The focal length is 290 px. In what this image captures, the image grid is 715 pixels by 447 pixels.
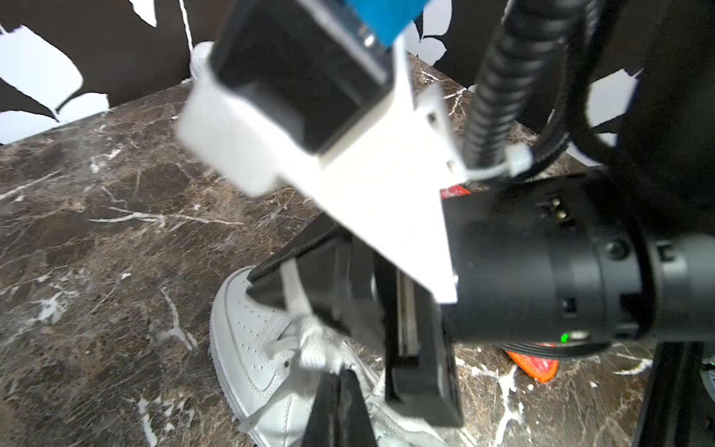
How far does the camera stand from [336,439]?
68 millimetres

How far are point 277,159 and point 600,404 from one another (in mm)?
411

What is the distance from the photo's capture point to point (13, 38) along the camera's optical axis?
0.956 feet

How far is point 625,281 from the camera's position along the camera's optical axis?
0.091 metres

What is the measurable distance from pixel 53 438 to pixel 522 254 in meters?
0.345

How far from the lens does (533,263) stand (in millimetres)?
97

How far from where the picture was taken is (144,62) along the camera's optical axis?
405 millimetres

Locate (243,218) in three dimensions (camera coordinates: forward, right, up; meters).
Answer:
(0.345, -0.142, 0.006)

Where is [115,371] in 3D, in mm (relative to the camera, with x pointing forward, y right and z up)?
(239, -215, -122)

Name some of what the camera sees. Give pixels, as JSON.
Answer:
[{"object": "bunched white shoelace", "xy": [314, 344]}, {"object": "lace strand", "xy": [292, 282]}]

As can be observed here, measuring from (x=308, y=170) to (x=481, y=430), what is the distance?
0.314 metres

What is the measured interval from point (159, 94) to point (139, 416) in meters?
0.418

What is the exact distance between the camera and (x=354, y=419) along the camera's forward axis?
0.073 metres

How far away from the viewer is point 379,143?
0.221 feet

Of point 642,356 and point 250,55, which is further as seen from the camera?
point 642,356

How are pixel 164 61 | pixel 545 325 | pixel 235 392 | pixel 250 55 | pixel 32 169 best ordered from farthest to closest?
1. pixel 164 61
2. pixel 32 169
3. pixel 235 392
4. pixel 545 325
5. pixel 250 55

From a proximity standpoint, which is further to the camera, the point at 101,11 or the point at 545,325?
the point at 101,11

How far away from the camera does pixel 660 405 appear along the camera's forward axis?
1.086ft
